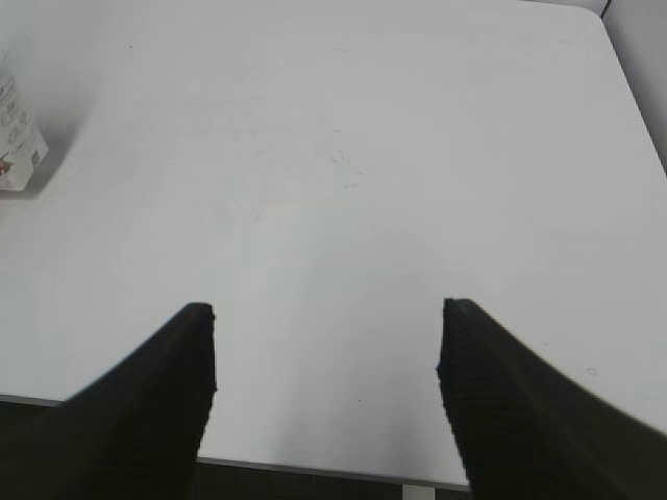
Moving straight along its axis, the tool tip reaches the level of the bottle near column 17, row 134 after 28.7 centimetres.
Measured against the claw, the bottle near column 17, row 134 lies left.
